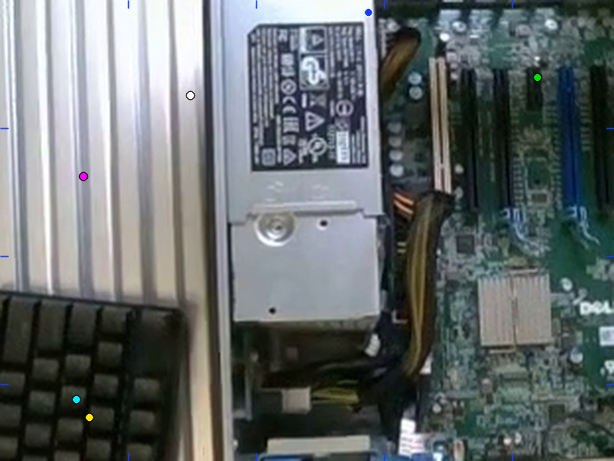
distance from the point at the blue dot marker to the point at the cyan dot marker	0.279 m
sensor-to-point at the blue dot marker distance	0.352 m
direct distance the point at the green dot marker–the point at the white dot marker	0.224 m
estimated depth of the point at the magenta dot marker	0.524 m
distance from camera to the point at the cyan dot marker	0.465 m
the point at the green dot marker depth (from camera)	0.486 m
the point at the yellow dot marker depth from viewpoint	0.468 m
